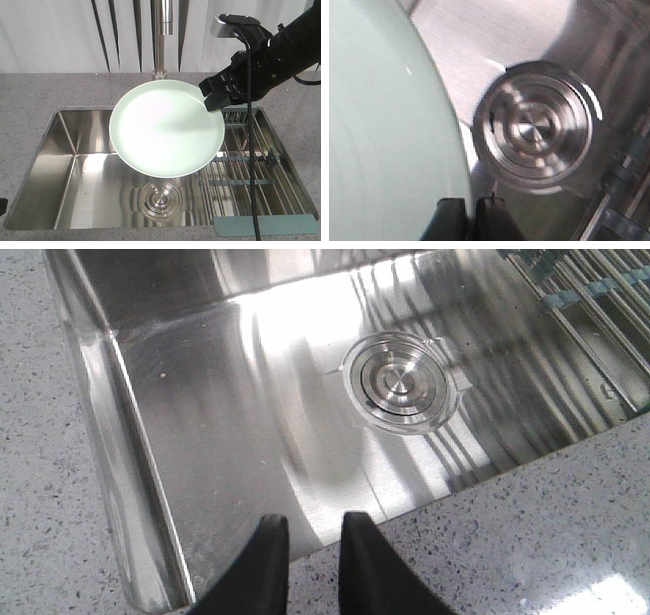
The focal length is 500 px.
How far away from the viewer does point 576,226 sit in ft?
1.604

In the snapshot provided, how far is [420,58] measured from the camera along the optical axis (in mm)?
129

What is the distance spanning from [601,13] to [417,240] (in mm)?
421

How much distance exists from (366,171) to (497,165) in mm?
384

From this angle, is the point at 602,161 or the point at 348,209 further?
the point at 602,161

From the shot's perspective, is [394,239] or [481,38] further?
[481,38]

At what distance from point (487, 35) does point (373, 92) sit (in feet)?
1.360

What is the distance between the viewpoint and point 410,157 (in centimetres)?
13.8

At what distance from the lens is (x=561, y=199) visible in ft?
1.639

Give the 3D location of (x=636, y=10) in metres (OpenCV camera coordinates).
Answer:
(0.145, -0.109, 0.502)

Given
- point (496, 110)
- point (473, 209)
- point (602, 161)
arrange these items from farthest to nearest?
point (496, 110)
point (602, 161)
point (473, 209)

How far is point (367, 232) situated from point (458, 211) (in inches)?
2.01

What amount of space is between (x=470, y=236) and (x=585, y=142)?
16.09 inches

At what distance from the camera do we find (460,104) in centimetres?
54.5

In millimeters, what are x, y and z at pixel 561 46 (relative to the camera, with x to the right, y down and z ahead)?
(74, -77, 523)

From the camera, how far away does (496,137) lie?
53.2 cm

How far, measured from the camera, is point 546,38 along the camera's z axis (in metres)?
0.528

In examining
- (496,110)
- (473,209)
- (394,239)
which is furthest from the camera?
(496,110)

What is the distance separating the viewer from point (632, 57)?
0.500 meters

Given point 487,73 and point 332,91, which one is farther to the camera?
point 487,73

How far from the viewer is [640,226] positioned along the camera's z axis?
351mm

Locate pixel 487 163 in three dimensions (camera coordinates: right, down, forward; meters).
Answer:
(-0.002, 0.045, 0.528)

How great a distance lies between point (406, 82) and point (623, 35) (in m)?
0.408
